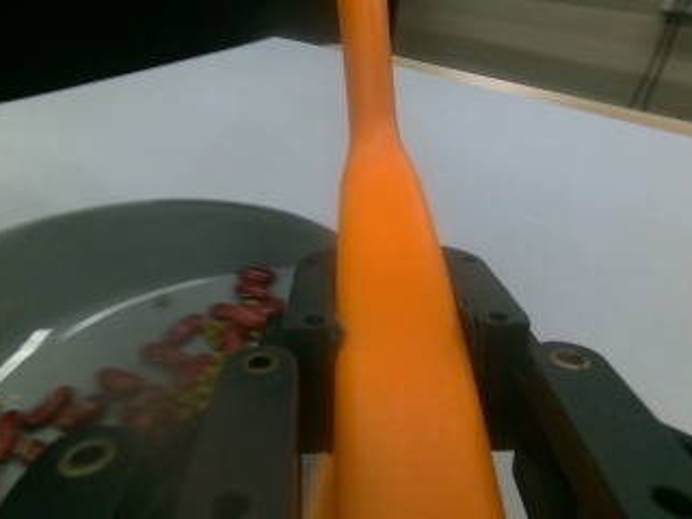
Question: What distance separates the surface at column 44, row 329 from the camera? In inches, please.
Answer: 6.6

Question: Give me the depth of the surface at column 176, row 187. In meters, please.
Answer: 0.258

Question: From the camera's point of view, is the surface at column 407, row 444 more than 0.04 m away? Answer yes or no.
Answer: Yes

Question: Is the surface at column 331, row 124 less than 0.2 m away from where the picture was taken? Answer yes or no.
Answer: No

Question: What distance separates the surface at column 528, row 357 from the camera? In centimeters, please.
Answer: 7.3

